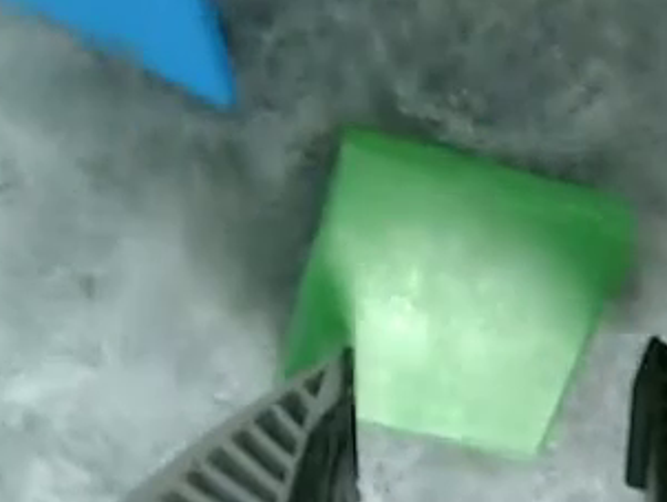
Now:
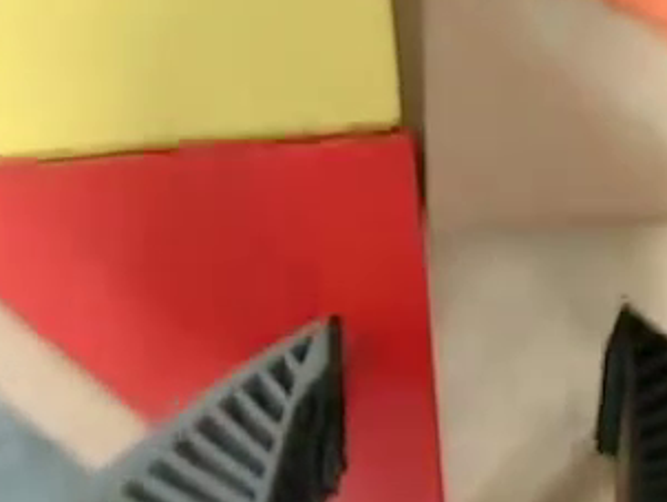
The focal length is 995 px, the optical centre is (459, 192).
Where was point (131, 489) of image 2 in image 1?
on the gripper
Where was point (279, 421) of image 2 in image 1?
on the gripper
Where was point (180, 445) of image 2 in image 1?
on the gripper
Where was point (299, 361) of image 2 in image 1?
on the gripper
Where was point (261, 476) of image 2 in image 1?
on the gripper
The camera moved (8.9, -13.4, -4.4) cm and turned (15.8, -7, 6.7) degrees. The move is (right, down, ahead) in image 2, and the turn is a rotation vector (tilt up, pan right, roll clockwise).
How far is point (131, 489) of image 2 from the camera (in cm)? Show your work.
Match in image 1: it moves with the camera, so can't triangulate
Estimated depth ≈ 9.2 cm
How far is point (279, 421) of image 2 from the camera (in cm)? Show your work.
Match in image 1: it moves with the camera, so can't triangulate
Estimated depth ≈ 10.3 cm
